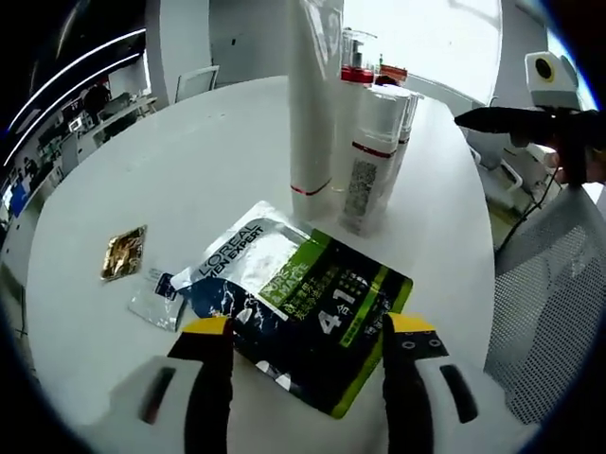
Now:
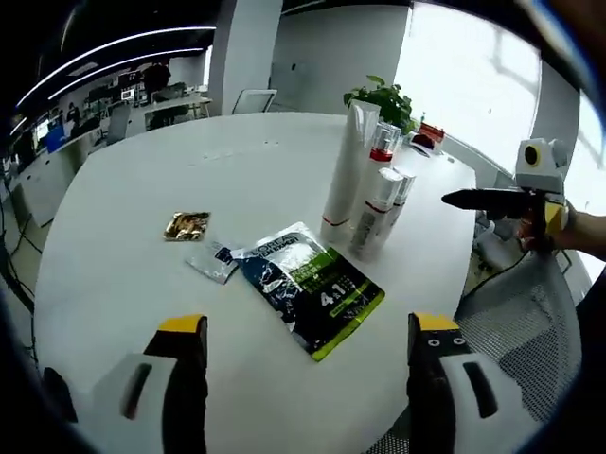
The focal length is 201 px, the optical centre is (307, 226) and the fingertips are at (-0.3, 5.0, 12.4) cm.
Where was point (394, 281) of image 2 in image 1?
[416, 256]
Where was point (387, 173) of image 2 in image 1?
[382, 89]
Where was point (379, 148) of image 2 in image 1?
[352, 66]
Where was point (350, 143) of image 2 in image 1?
[308, 61]
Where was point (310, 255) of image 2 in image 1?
[286, 252]
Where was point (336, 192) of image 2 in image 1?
[302, 142]
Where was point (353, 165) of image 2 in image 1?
[319, 95]
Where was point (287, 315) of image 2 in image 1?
[274, 365]
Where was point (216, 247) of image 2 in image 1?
[156, 277]
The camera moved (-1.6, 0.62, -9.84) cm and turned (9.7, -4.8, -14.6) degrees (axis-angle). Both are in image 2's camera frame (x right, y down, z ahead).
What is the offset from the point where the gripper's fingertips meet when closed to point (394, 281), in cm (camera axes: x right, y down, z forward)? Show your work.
Match in image 1: (416, 256)
Lens distortion: large, but it mostly cancels out here
With the camera's turn undone = (416, 256) rotated by (-9.7, 4.8, 14.6) degrees = (428, 327)
Shift in y = 327 - 281 = 46 px
Pixels from centre = 327 - 226 = 101 px
Depth = (focal length * move down - pixels from centre * move ahead) / shift = (201 * 0.62 - 101 * (-9.84)) / 46 = (124.62 - (-993.84)) / 46 = 1118.46 / 46 = 24.3 cm
Right of the camera ~ 11.6 cm
Down from the camera ~ 7.4 cm
From the fingertips = (right, down, depth) - fingertips = (11.6, 7.4, 24.3) - (-0.3, 5.0, 12.4) = (11.9, 2.4, 11.9) cm
Would closing now pinch that exact spot? no
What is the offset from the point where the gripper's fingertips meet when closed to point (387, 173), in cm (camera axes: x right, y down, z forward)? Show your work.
Match in image 1: (382, 89)
Lens distortion: too large to triangulate
Estimated depth ~ 20.2 cm
Right of the camera ~ 8.8 cm
Down from the camera ~ -5.8 cm
From the fingertips = (right, down, depth) - fingertips = (8.8, -5.8, 20.2) - (-0.3, 5.0, 12.4) = (9.1, -10.8, 7.8) cm
Would closing now pinch that exact spot? no
